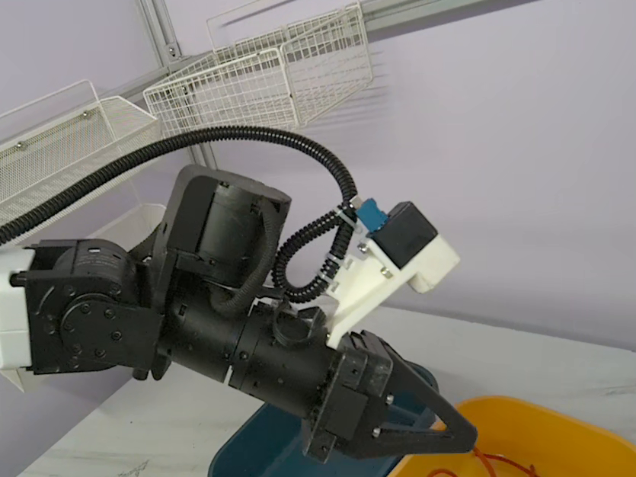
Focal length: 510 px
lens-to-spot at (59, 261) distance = 0.272 m.
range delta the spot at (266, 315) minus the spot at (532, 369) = -0.321 m.
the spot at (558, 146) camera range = 0.613 m.
